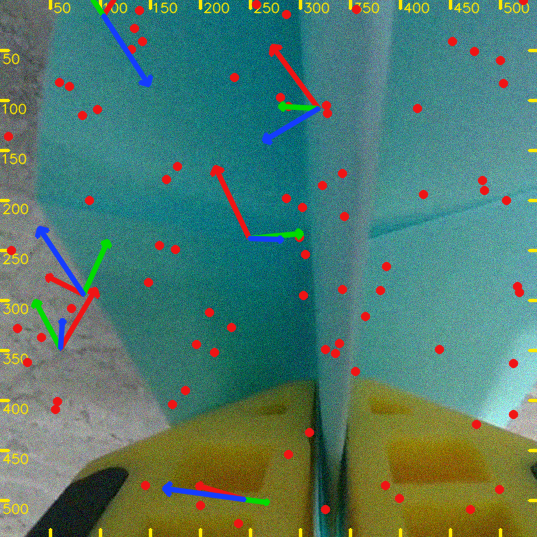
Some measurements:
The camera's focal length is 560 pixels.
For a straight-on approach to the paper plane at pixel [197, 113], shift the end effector 20 mm left and 46 mm up.
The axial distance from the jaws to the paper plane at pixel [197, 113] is 15 mm.
